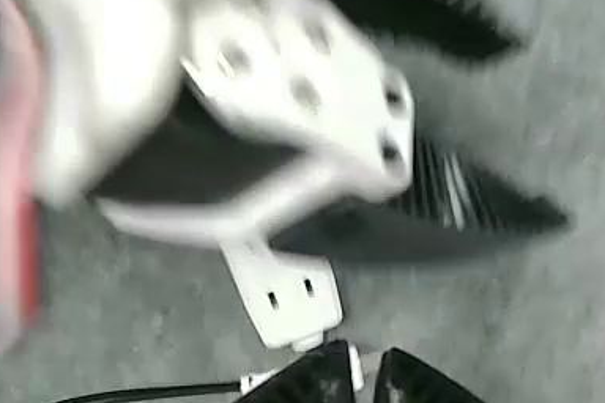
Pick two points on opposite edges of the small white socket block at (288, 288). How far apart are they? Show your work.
True size ≈ 3.2 cm
Edges: (244, 307), (331, 270)
Apparent size = √((331 − 244)² + (307 − 270)²) = 95 px
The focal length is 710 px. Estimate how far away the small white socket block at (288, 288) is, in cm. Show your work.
Distance = focal length × true size ÷ apparent size = 710 × 3.2 ÷ 95 = 23.9 cm
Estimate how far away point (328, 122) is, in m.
0.115
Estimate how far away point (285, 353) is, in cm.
25.7
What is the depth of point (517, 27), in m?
0.263
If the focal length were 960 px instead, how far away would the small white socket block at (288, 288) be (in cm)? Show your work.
Distance = focal length × true size ÷ apparent size = 960 × 3.2 ÷ 95 = 32.3 cm
